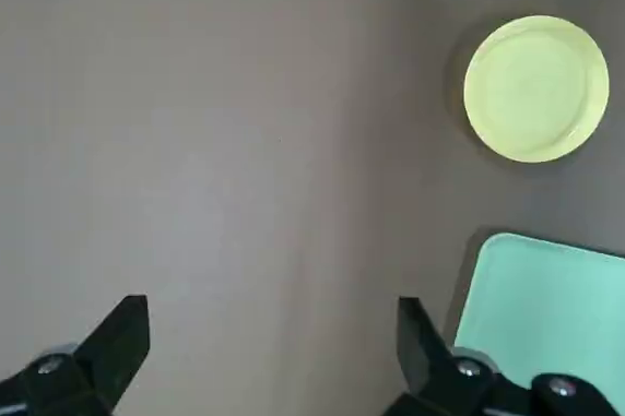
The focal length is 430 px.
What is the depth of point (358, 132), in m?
0.562
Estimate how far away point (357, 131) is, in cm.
56.2
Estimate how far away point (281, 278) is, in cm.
57.8
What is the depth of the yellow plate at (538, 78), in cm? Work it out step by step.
Actual span ≈ 18.5 cm
Edge pixels: (536, 16), (536, 162)
Span in the image = 162 - 16 = 146 px
Depth = focal length × actual span / span in the image = 430 × 18.5 / 146 = 54.5 cm
